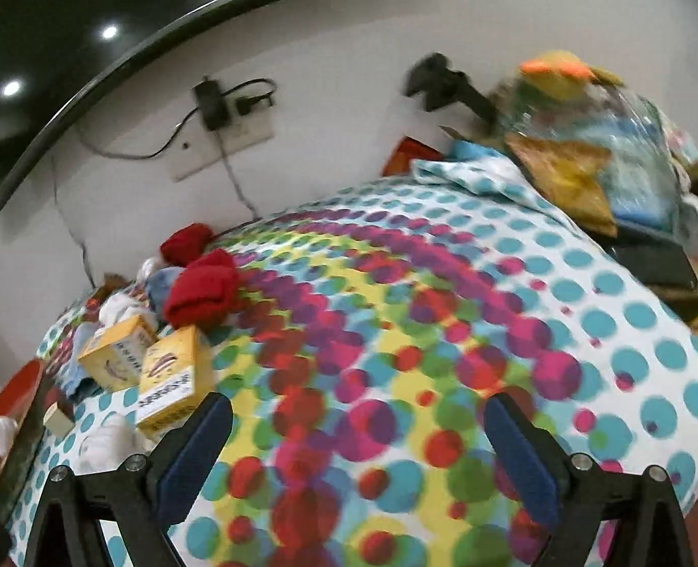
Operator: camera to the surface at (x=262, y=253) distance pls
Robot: 0.363 metres
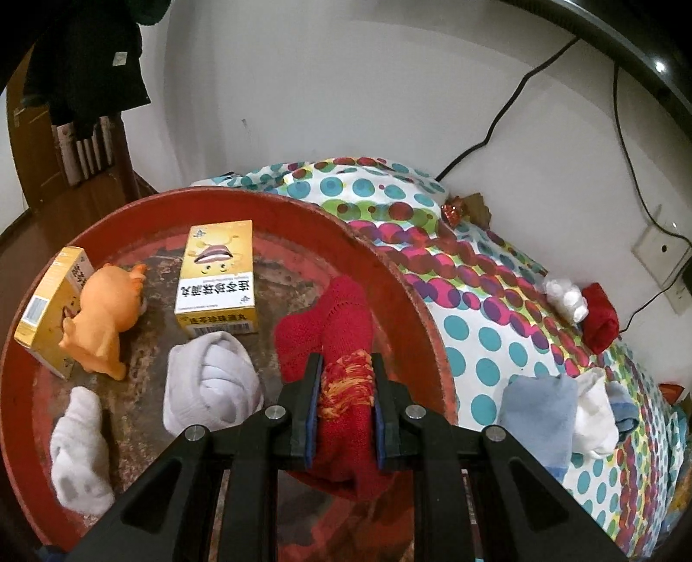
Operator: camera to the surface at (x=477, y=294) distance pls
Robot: 0.237 metres
